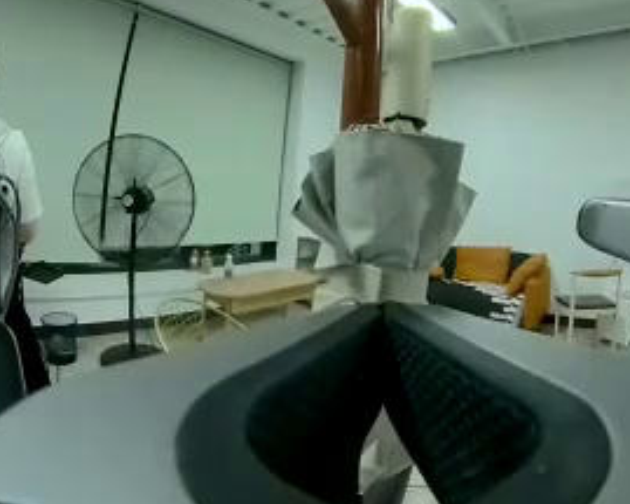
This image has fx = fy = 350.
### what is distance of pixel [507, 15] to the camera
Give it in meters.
Depth: 4.311 meters.

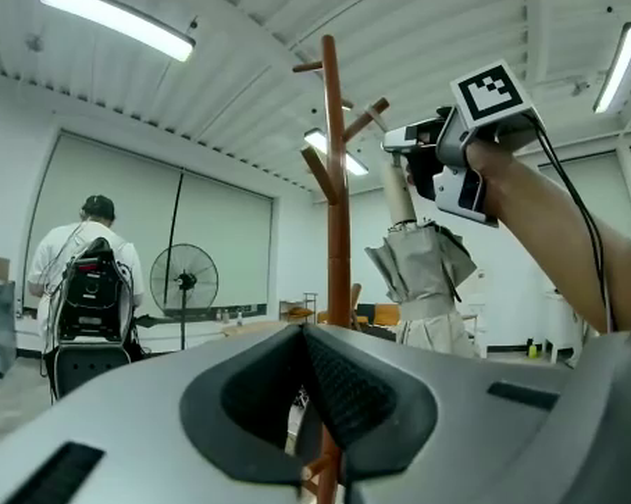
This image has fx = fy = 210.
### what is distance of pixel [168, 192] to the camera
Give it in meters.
Depth: 4.640 meters.

